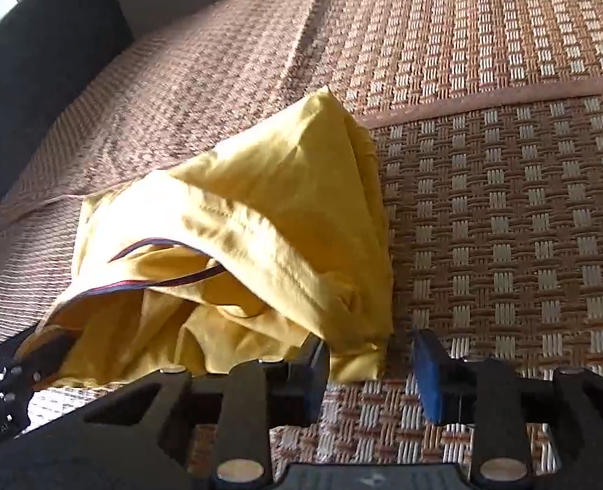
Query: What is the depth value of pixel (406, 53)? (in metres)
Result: 0.28 m.
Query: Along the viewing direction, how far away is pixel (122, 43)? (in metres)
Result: 0.78 m.
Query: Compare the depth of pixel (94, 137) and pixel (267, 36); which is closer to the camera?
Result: Pixel (267, 36).
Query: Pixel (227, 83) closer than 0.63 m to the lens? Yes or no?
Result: Yes.
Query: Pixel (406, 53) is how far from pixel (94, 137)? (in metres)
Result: 0.39 m.
